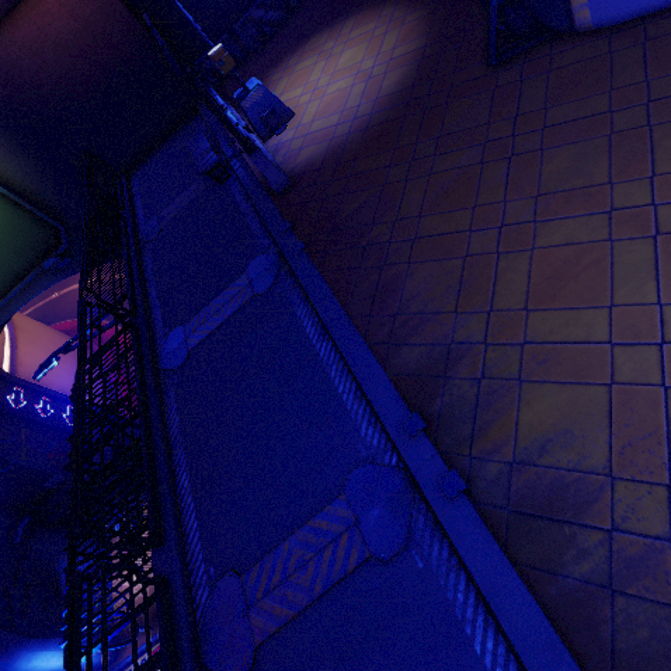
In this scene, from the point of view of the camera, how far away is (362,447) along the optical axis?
224 inches

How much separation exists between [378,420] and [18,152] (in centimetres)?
1520

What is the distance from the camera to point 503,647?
3.98 meters

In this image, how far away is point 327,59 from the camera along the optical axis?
11.4m

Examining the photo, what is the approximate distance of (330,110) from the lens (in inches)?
395

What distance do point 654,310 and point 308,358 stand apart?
178 inches

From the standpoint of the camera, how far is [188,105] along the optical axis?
15226 mm

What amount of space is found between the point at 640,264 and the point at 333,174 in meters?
5.84

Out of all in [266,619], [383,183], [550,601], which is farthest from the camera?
[383,183]

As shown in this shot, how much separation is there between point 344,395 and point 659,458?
143 inches

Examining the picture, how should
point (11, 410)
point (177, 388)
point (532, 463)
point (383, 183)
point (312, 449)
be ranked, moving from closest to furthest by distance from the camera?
point (532, 463)
point (312, 449)
point (383, 183)
point (177, 388)
point (11, 410)

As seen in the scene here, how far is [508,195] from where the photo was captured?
6.02 m

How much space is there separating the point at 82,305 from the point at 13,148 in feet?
30.0

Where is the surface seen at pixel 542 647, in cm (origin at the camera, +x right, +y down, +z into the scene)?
(170, 252, 371)

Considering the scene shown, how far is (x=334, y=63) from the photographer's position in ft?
36.3

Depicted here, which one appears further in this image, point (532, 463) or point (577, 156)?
point (577, 156)

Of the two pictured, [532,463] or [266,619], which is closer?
[532,463]

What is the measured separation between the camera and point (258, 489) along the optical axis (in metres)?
6.31

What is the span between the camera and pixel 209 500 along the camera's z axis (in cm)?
672

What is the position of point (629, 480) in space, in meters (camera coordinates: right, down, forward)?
(2.61, 1.27, 3.85)

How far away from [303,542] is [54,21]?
604 inches

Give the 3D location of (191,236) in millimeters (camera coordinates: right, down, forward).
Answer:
(-3409, -2424, 11002)

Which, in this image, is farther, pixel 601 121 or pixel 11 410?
pixel 11 410
